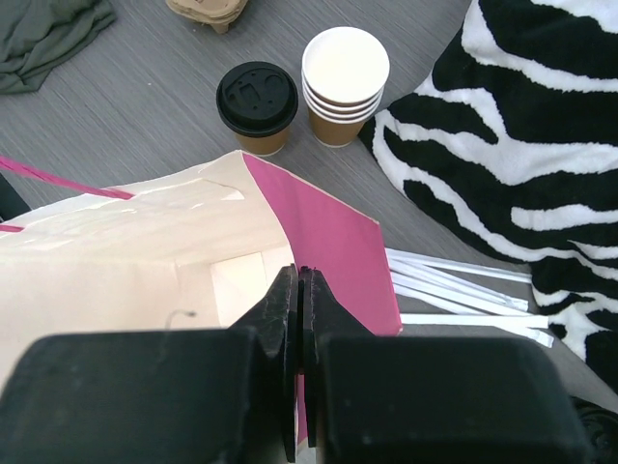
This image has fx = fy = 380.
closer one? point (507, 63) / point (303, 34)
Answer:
The nearer one is point (507, 63).
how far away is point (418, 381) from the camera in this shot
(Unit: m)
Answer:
I'd estimate 0.032 m.
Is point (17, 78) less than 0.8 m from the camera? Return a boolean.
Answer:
true
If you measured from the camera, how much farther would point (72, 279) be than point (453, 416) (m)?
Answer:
Point (72, 279) sits 0.253 m further back.
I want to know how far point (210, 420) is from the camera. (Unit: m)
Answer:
Point (210, 420) sits about 0.031 m away.
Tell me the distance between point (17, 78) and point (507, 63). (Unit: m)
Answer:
Close to 0.589 m.
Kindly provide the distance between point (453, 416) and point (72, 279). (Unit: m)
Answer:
Estimated: 0.318 m.
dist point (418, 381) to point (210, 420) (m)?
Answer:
Estimated: 0.018 m.
